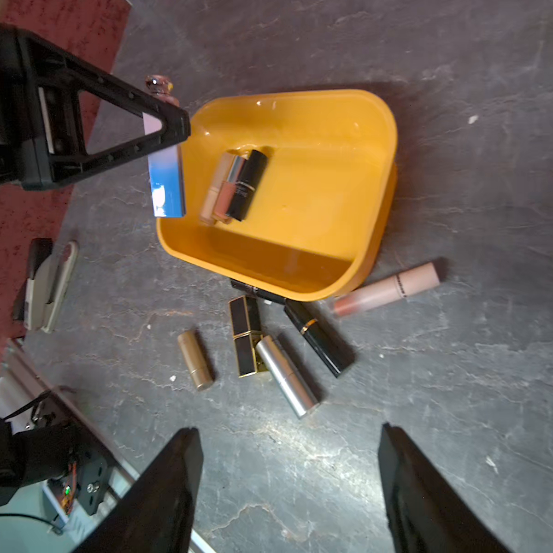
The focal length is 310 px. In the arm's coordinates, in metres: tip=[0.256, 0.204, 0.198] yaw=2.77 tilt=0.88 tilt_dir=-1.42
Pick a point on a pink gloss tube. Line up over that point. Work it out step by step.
Pink gloss tube: pixel (386, 289)
Going straight down, the gripper lands at: (406, 395)
Error right in the image ≈ -0.005 m
Error up in the image ≈ 0.079 m
Image right, in the arm's axes = (cos(yaw), sin(yaw)) = (cos(2.77), sin(2.77)) = (-0.932, 0.363)
Image up, in the arm's axes = (-sin(yaw), cos(yaw)) = (-0.363, -0.932)
Move = error right * image right + error up * image up = -0.005 * (-0.932, 0.363) + 0.079 * (-0.363, -0.932) = (-0.024, -0.075) m
Goal = tip + move = (0.256, 0.204) + (-0.024, -0.075) = (0.232, 0.129) m
Length of the move = sqrt((-0.024)^2 + (-0.075)^2) = 0.079 m
Lined up already (within 0.02 m)? 0.079 >= 0.02, so no
